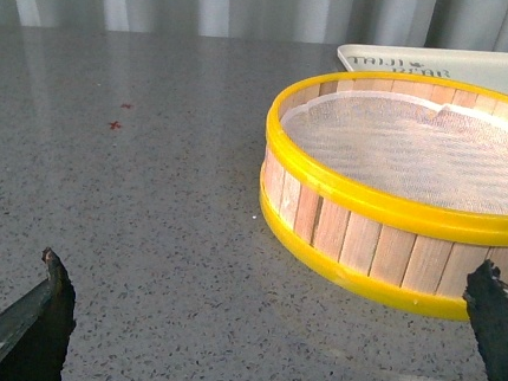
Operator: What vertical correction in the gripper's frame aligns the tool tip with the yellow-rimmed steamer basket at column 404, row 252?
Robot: down 0.082 m
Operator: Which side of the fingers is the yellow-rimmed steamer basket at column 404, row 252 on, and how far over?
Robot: right 0.085 m
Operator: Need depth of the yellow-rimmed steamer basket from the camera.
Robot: 0.244 m
